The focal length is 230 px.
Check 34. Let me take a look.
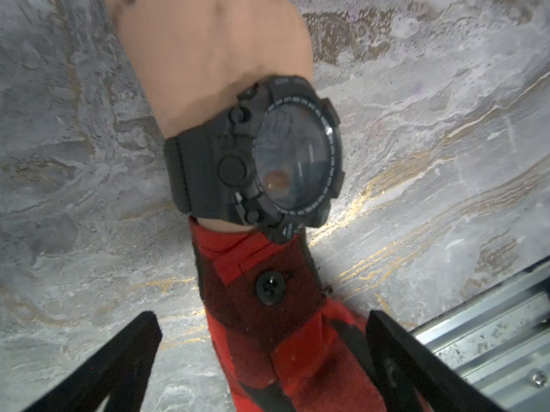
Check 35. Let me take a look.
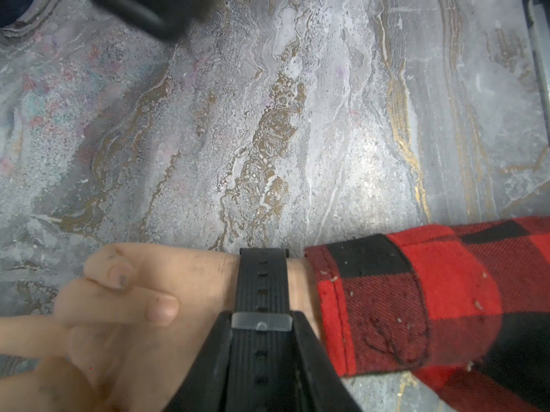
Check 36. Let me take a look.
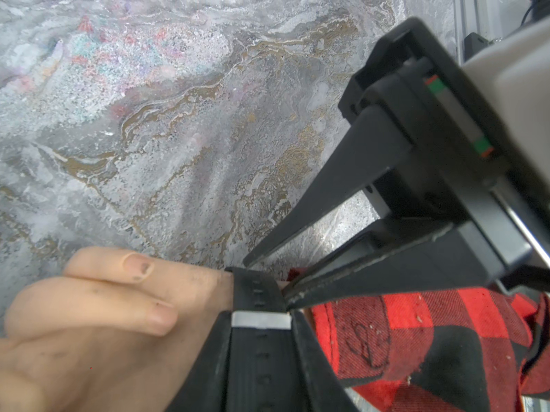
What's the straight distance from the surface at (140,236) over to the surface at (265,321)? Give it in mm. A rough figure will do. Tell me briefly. They're about 104 millimeters apart.
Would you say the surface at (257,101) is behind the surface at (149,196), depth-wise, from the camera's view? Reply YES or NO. YES
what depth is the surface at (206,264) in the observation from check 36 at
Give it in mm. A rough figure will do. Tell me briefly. 154 millimeters from the camera.
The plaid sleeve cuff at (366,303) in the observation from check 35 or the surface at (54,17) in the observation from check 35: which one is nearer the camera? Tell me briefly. The plaid sleeve cuff at (366,303) in the observation from check 35 is nearer the lens.
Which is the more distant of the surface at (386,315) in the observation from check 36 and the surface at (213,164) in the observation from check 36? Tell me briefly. The surface at (213,164) in the observation from check 36 sits farther back.
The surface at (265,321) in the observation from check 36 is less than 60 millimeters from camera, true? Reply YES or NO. NO
